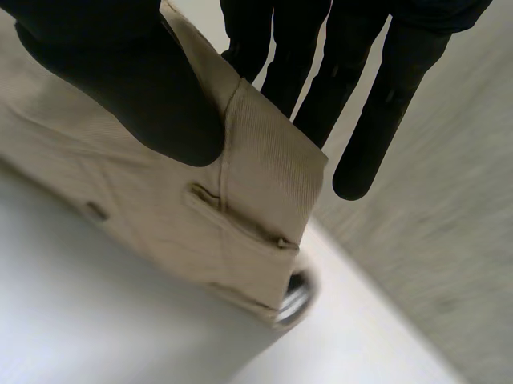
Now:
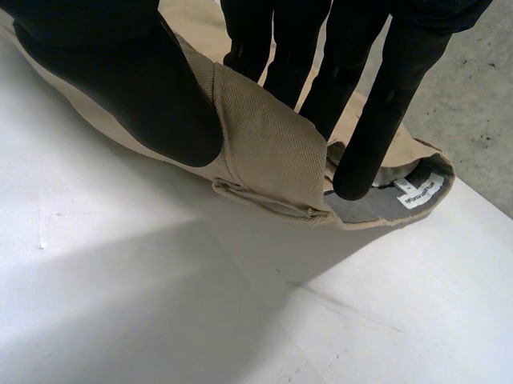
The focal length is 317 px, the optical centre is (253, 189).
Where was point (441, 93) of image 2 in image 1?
[401, 245]
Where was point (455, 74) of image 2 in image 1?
[414, 229]
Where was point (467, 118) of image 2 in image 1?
[427, 277]
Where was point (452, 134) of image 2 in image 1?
[412, 290]
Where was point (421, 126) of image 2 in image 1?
[382, 275]
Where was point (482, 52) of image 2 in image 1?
[438, 214]
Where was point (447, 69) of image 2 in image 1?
[407, 223]
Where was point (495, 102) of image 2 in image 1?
[453, 266]
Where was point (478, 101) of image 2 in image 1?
[436, 261]
